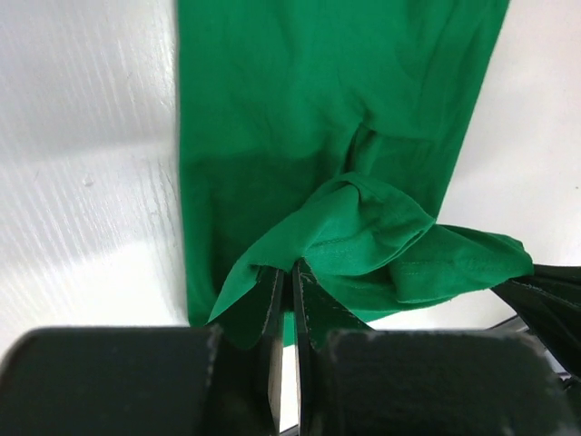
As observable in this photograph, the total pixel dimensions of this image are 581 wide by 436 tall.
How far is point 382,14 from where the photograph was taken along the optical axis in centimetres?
19.1

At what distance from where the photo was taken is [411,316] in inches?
14.17

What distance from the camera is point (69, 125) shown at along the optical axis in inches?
6.47

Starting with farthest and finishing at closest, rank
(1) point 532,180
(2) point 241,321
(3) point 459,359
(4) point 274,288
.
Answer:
(1) point 532,180
(4) point 274,288
(2) point 241,321
(3) point 459,359

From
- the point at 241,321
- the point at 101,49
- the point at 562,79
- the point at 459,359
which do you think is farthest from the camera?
the point at 562,79

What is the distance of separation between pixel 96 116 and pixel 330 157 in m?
0.132

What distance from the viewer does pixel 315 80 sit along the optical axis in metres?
0.197

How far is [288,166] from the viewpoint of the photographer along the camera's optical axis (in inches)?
8.60

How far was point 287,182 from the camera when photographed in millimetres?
224

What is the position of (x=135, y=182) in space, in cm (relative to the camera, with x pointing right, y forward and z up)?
(-8.0, 18.9, 2.4)

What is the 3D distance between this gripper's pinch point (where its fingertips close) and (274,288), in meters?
0.045

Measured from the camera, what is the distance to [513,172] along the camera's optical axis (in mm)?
310

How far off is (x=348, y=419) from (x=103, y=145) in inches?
7.23

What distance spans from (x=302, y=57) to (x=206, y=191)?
91 mm

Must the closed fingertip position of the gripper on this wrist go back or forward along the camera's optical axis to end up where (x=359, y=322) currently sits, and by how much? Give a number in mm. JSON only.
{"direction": "back", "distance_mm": 70}

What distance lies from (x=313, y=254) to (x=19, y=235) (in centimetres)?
14.9

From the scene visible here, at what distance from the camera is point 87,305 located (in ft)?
0.698

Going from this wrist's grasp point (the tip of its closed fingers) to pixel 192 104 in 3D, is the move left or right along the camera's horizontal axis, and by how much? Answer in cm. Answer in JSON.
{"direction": "left", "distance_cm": 4.5}

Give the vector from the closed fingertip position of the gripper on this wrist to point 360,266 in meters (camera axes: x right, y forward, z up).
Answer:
(0.042, 0.039, -0.004)

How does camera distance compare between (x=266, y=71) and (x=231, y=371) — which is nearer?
(x=231, y=371)

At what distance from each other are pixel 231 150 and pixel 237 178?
1.8cm

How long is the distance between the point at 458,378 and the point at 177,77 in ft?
0.595

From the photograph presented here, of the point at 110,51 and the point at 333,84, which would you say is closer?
the point at 110,51

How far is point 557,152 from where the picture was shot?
1.057 feet

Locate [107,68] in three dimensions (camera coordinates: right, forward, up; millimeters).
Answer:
(-81, 160, 72)

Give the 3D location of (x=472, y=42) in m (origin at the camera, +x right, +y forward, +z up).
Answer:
(0.121, 0.220, 0.118)

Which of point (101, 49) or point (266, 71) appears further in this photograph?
point (266, 71)
